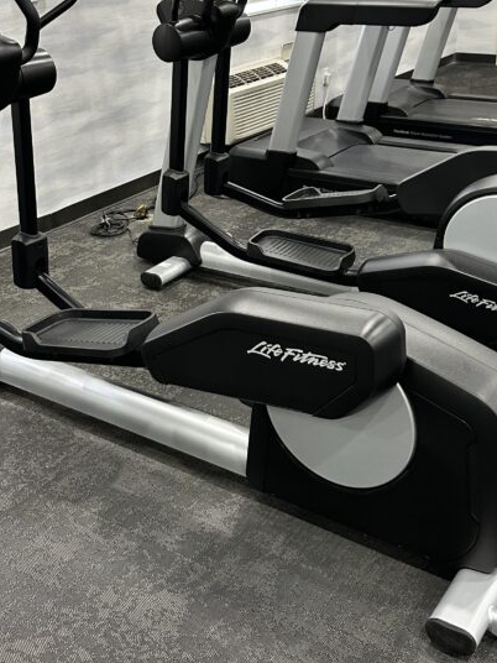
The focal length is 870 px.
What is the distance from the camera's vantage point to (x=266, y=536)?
2.30 m

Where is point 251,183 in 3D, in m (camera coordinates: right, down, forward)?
(0.02, -0.78, 4.52)

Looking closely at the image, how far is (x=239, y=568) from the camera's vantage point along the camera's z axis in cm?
220

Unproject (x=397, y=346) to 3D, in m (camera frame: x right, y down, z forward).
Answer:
(0.32, 0.03, 1.89)

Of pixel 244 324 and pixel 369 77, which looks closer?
pixel 244 324

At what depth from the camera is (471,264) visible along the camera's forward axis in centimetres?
297

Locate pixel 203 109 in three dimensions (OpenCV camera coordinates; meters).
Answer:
(-0.20, -0.98, 3.74)

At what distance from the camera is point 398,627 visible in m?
2.04

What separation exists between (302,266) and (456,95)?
302cm

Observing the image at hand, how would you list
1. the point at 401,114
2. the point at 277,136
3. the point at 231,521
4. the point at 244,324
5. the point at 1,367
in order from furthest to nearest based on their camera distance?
the point at 401,114, the point at 277,136, the point at 1,367, the point at 231,521, the point at 244,324

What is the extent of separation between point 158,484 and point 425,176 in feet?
5.88

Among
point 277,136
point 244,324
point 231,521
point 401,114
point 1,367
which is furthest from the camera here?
point 401,114

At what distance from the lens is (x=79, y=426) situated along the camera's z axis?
2.77 meters

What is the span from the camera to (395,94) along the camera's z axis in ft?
18.2

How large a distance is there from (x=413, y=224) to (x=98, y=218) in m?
1.65

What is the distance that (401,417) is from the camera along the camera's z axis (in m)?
1.98

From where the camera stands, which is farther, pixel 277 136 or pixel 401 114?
pixel 401 114

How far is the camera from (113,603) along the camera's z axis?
2101mm

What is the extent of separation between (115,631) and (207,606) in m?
0.22

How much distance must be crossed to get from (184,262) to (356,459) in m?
1.88

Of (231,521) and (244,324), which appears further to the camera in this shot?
(231,521)

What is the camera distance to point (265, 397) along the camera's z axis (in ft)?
6.61

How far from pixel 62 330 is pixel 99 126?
6.59ft
